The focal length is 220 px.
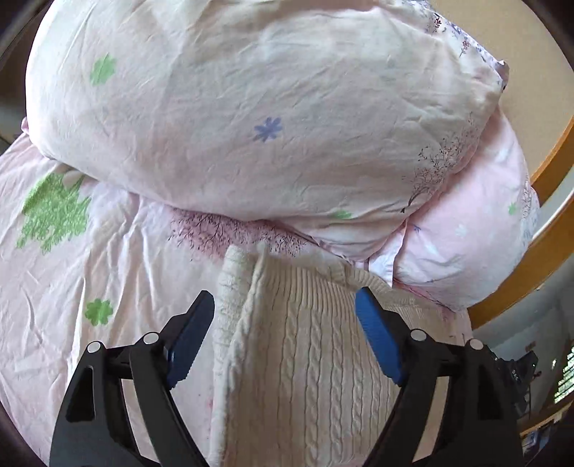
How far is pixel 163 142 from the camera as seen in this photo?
0.121 metres

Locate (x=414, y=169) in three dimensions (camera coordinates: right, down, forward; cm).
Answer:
(11.6, -5.9, 17.3)

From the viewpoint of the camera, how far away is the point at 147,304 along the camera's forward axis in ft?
0.469

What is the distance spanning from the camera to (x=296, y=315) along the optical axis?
194mm

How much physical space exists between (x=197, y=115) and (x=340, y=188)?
0.122 metres

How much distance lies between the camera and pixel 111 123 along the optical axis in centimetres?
9.9

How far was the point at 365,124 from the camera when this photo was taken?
0.133 m

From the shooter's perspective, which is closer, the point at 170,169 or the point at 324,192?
the point at 170,169

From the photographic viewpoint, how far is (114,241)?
0.494ft

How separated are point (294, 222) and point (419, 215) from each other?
18.7 centimetres

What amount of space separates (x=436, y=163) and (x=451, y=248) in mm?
140

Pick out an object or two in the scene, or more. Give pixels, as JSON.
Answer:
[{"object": "pink printed bedsheet", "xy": [90, 259]}]

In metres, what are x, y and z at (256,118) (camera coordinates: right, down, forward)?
(-0.018, -0.071, 0.122)

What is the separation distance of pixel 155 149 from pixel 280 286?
16.0 centimetres

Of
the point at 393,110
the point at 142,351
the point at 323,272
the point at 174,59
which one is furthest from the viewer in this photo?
the point at 323,272

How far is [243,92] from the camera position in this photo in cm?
10.9

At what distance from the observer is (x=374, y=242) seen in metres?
0.264

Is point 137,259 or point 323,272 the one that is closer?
point 137,259
